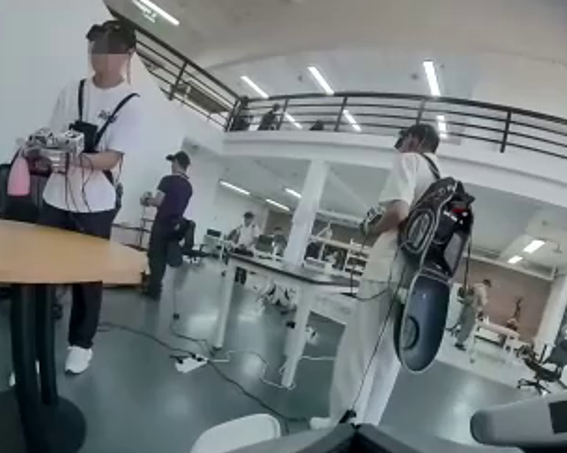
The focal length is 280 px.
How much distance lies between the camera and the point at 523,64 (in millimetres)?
3039

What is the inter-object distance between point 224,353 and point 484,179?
327.1 cm

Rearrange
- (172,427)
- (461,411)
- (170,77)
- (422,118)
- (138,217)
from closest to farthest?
(172,427) < (461,411) < (138,217) < (422,118) < (170,77)

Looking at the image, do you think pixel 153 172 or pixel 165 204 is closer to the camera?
pixel 165 204

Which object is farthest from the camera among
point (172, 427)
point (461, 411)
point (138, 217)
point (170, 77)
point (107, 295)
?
point (170, 77)

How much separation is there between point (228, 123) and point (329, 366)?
198.17 inches

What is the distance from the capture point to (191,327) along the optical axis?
2295 mm

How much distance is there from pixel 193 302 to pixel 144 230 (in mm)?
952

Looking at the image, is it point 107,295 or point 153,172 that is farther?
point 153,172

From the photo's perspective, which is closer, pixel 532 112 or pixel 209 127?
pixel 532 112

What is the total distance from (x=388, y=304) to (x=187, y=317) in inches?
79.04

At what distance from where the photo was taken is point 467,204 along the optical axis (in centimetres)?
109.2

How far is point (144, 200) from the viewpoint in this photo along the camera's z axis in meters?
2.833

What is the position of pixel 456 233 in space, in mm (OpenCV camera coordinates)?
(783, 7, 1143)

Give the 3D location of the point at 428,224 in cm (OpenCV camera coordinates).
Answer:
(57.2, -2.5, 103.9)

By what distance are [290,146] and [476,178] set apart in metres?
2.761

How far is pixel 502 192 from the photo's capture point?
272.6cm

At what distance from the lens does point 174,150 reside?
3449 mm

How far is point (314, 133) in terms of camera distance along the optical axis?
13.697ft

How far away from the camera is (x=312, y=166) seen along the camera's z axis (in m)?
4.188

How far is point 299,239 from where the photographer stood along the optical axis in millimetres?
4051

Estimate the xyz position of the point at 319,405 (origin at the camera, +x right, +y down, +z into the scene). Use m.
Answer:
(0.181, 1.060, 1.445)

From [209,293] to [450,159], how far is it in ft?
11.388
